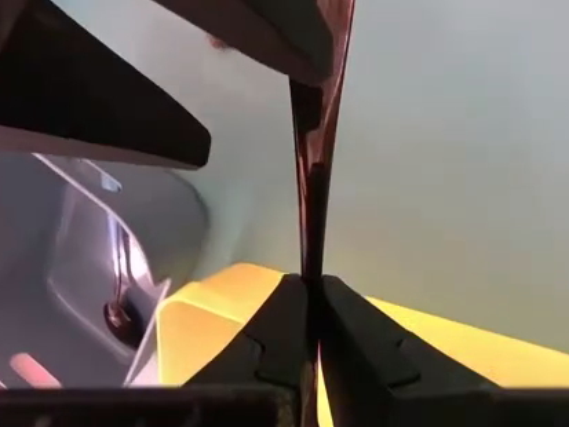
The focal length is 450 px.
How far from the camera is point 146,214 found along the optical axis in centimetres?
23.9

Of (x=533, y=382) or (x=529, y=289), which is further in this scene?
(x=529, y=289)

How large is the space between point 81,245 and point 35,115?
282 millimetres

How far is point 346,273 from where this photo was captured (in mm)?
267

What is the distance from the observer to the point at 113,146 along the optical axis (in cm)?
10.5

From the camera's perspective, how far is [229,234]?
0.294m

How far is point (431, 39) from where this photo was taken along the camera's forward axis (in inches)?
8.25

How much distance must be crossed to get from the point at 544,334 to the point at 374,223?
0.336ft

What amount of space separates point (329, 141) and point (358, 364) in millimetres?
53

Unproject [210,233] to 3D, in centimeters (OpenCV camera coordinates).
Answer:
(-5.0, 1.3, 29.9)

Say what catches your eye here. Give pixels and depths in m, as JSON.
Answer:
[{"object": "dark spoon", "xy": [317, 128], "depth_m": 0.102}]

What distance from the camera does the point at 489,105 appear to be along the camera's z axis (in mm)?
208

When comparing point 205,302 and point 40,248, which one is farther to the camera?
point 40,248

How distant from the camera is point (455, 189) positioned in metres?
0.226

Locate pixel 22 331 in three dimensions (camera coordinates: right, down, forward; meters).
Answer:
(-0.209, 0.094, 0.347)

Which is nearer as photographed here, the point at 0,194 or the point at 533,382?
the point at 533,382

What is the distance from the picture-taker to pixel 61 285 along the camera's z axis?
377 millimetres
